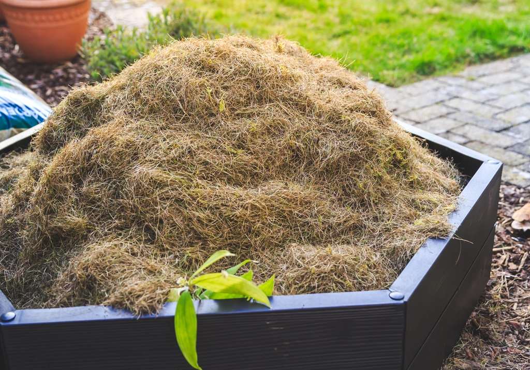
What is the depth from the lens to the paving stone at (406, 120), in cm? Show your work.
Edges: (394, 115), (416, 123)
Physical span across the line of sight ≈ 19.8 cm
Span in pixels = √((416 - 394)² + (123 - 115)²) = 23 px
Focal length ≈ 460 px
Depth = focal length × physical span / span in pixels = 460 × 19.8 / 23 = 396.0 cm
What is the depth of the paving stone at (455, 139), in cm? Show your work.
Edges: (439, 133), (466, 142)
Physical span across the line of sight ≈ 22.7 cm
Span in pixels = √((466 - 439)² + (142 - 133)²) = 28 px
Depth = focal length × physical span / span in pixels = 460 × 22.7 / 28 = 372.9 cm
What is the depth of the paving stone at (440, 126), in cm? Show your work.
Edges: (417, 126), (464, 123)
Physical span across the line of sight ≈ 39.3 cm
Span in pixels = √((464 - 417)² + (126 - 123)²) = 47 px
Depth = focal length × physical span / span in pixels = 460 × 39.3 / 47 = 384.6 cm
